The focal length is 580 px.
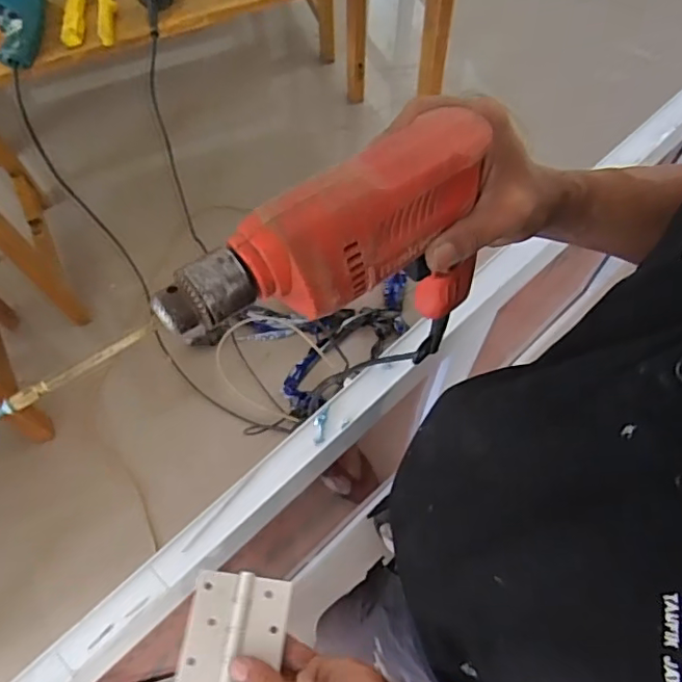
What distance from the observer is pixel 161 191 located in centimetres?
212.8

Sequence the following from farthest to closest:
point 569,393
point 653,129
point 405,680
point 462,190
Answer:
point 653,129, point 405,680, point 462,190, point 569,393

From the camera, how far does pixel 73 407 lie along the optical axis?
4.871ft

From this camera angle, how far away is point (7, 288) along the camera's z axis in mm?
1623

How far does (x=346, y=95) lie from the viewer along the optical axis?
1886 mm

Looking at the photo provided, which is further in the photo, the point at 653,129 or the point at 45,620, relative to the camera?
the point at 45,620

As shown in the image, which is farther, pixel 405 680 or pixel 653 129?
pixel 653 129

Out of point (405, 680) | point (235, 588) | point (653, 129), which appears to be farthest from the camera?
point (653, 129)

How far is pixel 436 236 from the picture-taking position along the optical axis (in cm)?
34.3

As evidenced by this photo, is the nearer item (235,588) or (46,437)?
(235,588)

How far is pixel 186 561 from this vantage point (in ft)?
1.808

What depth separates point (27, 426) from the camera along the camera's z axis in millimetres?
1350

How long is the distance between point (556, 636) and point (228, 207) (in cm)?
160.6

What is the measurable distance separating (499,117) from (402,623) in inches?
18.00

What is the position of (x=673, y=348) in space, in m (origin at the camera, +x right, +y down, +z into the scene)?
(0.134, 0.003, 0.226)

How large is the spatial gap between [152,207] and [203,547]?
167.1 cm

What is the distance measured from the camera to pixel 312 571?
1175 millimetres

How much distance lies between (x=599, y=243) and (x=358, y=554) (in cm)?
94.5

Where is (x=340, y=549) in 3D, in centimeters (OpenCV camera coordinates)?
(0.0, 44.2, 120.5)

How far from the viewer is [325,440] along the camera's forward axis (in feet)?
1.952

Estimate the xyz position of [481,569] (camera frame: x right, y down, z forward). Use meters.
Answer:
(0.084, 0.136, 0.334)

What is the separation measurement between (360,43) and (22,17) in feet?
3.440

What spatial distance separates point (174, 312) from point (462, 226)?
17.3 cm
